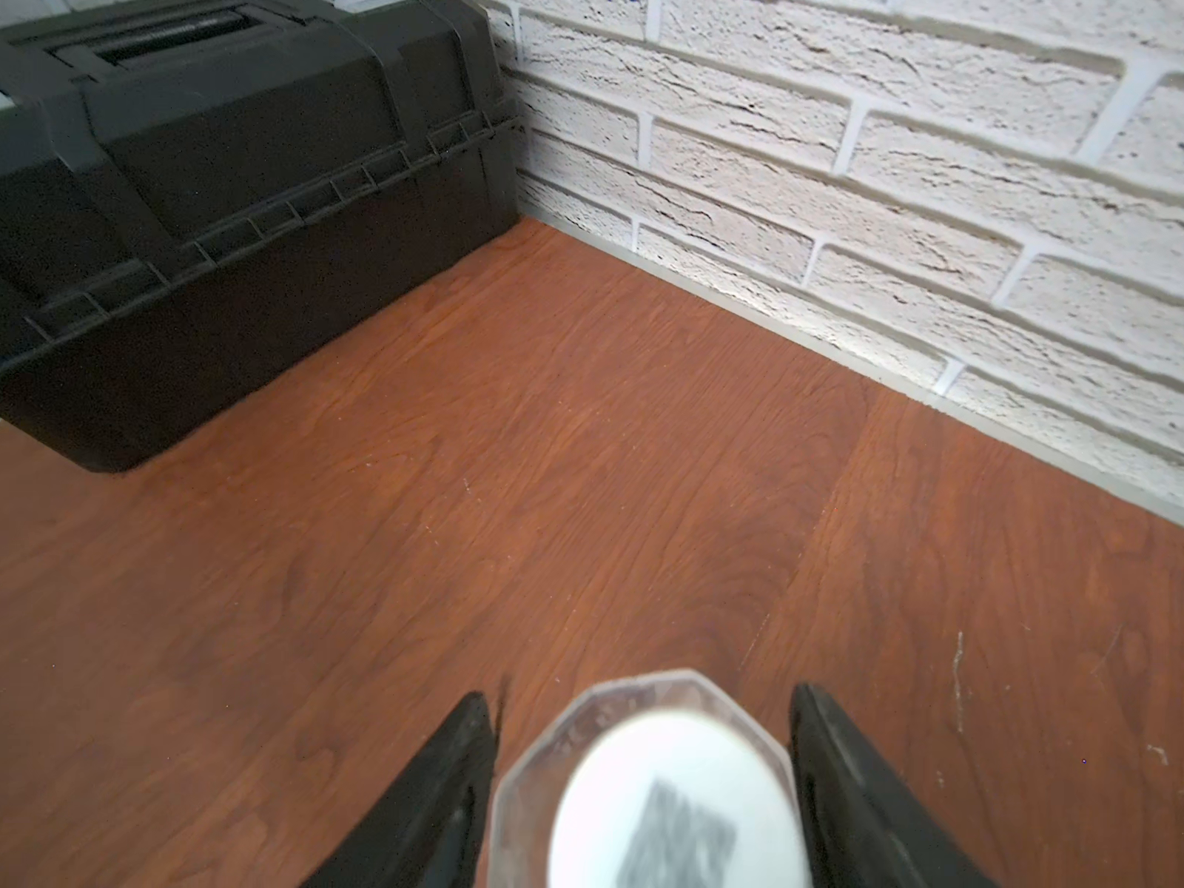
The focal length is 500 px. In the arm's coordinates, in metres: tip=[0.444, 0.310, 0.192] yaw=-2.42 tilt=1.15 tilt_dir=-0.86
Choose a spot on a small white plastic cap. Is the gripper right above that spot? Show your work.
Small white plastic cap: at (677, 801)
Spot straight below the gripper: (650, 720)
Gap right in the picture ≈ 0.003 m
Gap up in the picture ≈ -0.013 m
Picture right, in the arm's axes = (cos(yaw), sin(yaw)) = (cos(-2.42), sin(-2.42)) = (-0.751, -0.661)
Picture up, in the arm's axes = (-sin(yaw), cos(yaw)) = (0.661, -0.751)
Move = gap right × picture right + gap up × picture up = 0.003 × (-0.751, -0.661) + (-0.013) × (0.661, -0.751) = (-0.011, 0.008) m
Goal = tip + move = (0.444, 0.310) + (-0.011, 0.008) = (0.433, 0.318) m
Distance to move = √((-0.011)² + 0.008²) = 0.014 m
Lined up (within 0.02 m)? 0.014 < 0.02, so yes
